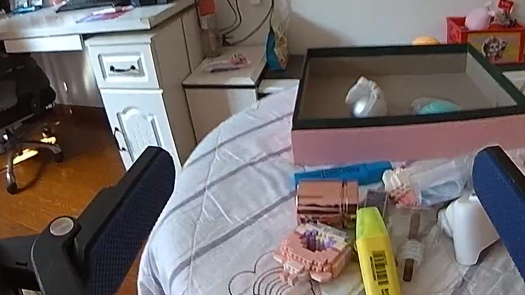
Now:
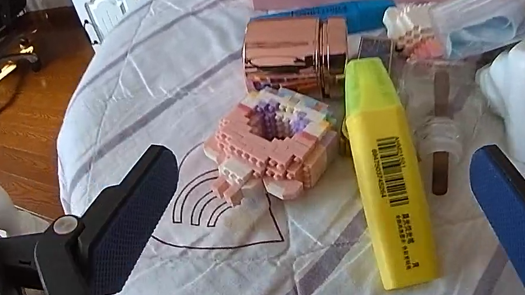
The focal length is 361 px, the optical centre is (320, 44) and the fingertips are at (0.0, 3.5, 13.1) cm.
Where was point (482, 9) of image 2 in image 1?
[441, 176]
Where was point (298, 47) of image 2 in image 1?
[329, 198]
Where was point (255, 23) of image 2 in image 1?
[301, 182]
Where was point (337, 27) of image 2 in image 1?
[352, 188]
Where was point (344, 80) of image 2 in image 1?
[355, 219]
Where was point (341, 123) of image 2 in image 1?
[353, 243]
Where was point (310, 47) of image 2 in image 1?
[336, 199]
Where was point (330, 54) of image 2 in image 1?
[348, 203]
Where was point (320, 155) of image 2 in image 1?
[341, 260]
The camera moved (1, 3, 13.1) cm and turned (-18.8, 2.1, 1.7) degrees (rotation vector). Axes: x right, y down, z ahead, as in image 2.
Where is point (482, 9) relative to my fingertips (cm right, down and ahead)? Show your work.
Same point in image 1: (441, 176)
Lens distortion: significant, but it mostly cancels in the depth
Without the rotation = (441, 176) rotated by (18.8, -2.1, -1.7) degrees = (422, 48)
Parallax in x = 422 - 482 = -60 px
Pixels from centre = 422 - 320 = 102 px
Depth = (focal length * move right - pixels from centre * move ahead) / parallax = (361 * 1 - 102 * 13.1) / (-60) = (361 - 1336.2) / (-60) = -975.2 / (-60) = 16.3 cm
Right of the camera: about 7.9 cm
Down from the camera: about -1.7 cm
Offset = (right, down, depth) - fingertips = (7.9, -1.7, 16.3) - (0.0, 3.5, 13.1) = (7.9, -5.2, 3.2) cm
Between the fingers? no
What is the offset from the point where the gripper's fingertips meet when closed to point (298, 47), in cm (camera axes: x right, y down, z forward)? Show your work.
Same point in image 1: (329, 198)
Lens distortion: too large to triangulate
Depth: about 17.7 cm
Right of the camera = (x - centre x) * depth / focal length = (298 - 320) * 17.7 / 361 = -1.1 cm
Down from the camera = (y - centre y) * depth / focal length = (47 - 44) * 17.7 / 361 = 0.1 cm
Offset = (right, down, depth) - fingertips = (-1.1, 0.1, 17.7) - (0.0, 3.5, 13.1) = (-1.1, -3.4, 4.6) cm
Between the fingers? no
